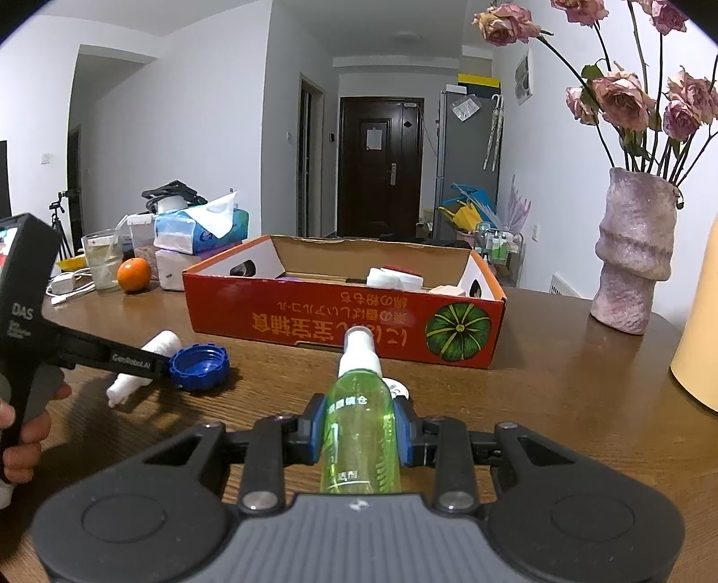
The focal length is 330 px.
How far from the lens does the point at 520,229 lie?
1892 millimetres

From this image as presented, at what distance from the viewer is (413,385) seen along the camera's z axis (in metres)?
0.28

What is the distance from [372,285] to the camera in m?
0.28

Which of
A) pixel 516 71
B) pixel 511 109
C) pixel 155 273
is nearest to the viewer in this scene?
pixel 155 273

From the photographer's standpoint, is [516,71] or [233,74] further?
[233,74]

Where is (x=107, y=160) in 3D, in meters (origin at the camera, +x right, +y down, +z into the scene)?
(-2.890, -1.870, 2.651)

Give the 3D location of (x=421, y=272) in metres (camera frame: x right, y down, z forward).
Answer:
(0.093, -0.078, 0.505)

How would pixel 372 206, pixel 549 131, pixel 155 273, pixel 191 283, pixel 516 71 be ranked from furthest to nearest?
pixel 372 206 → pixel 516 71 → pixel 549 131 → pixel 155 273 → pixel 191 283

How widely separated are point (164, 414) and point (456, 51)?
15.143 feet

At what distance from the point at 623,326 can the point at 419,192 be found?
4.44 meters

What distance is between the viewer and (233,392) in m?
0.26

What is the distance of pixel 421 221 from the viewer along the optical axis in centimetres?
449.3

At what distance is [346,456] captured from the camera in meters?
0.11

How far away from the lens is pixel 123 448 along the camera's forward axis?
18.4 cm

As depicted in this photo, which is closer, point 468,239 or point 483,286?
point 483,286

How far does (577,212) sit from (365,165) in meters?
3.85

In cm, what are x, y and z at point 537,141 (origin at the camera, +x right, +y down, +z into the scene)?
(101.0, -104.2, 150.1)

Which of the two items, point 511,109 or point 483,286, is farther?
point 511,109

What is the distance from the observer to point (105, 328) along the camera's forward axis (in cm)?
35.5

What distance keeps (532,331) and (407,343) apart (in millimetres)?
194

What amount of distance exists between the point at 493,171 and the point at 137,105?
366.9 cm

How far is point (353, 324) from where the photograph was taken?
0.31 metres

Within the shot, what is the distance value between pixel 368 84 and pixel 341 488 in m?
5.06
